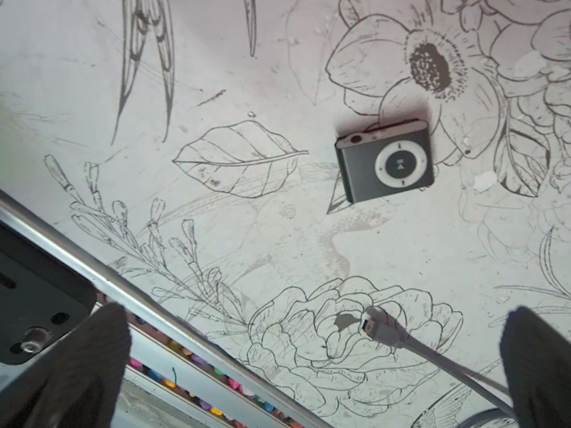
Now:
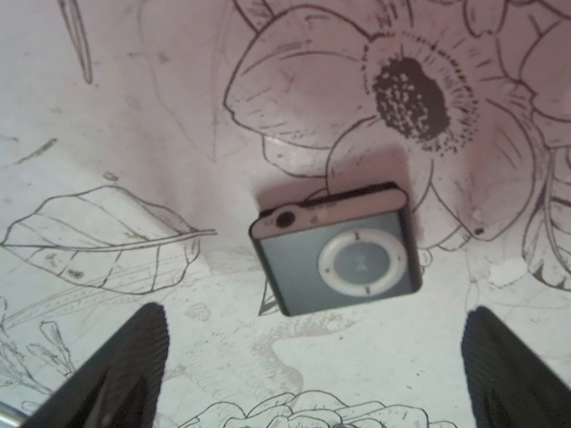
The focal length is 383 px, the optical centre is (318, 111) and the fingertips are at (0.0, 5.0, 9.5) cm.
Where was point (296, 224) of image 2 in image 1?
[363, 141]
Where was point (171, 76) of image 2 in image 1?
[298, 53]
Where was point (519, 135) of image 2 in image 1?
[490, 89]
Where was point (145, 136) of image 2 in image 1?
[277, 88]
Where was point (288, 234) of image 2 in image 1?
[359, 145]
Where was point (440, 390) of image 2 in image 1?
[441, 275]
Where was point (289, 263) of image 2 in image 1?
[357, 164]
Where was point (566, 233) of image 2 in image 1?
[519, 153]
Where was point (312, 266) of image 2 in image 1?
[371, 166]
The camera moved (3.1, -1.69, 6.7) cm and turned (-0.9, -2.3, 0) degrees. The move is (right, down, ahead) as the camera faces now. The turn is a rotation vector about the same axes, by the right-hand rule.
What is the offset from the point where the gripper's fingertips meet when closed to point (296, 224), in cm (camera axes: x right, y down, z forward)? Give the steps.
In image 1: (363, 141)
Lens distortion: small
With the camera's turn undone = (363, 141) rotated by (0.9, 2.3, 0) degrees = (379, 135)
Disparity in y = 135 − 224 = -89 px
Pixels from centre = 135 − 111 = 24 px
Depth = (focal length × move down − pixels from centre × move ahead) ÷ disparity = (383 × (-1.69) − 24 × 6.7) ÷ (-89) = (-647.27 − 160.8) ÷ (-89) = -808.07 ÷ (-89) = 9.1 cm
Right of the camera ≈ -0.5 cm
Down from the camera ≈ 2.5 cm
From the fingertips = (right, down, depth) − fingertips = (-0.5, 2.5, 9.1) − (0.0, 5.0, 9.5) = (-0.5, -2.5, -0.4) cm
Would the fingertips close on that exact spot? no
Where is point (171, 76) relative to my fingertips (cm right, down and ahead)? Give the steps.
In image 1: (298, 53)
Lens distortion: small
With the camera's turn undone = (298, 53) rotated by (0.9, 2.3, 0) degrees = (313, 47)
Disparity in x = 313 − 171 = 142 px
Pixels from centre = 313 − 318 = -5 px
Depth = (focal length × move right − pixels from centre × move ahead) ÷ disparity = (383 × 3.1 − (-5) × 6.7) ÷ 142 = (1187.3 − (-33.5)) ÷ 142 = 1220.8 ÷ 142 = 8.6 cm
Right of the camera = (x − centre x) × depth ÷ focal length = (171 − 318) × 8.6 ÷ 383 = -3.3 cm
Down from the camera = (y − centre y) × depth ÷ focal length = (76 − 111) × 8.6 ÷ 383 = -0.8 cm
From the fingertips = (right, down, depth) − fingertips = (-3.3, -0.8, 8.6) − (0.0, 5.0, 9.5) = (-3.3, -5.8, -0.9) cm
Would the fingertips close on that exact spot? no
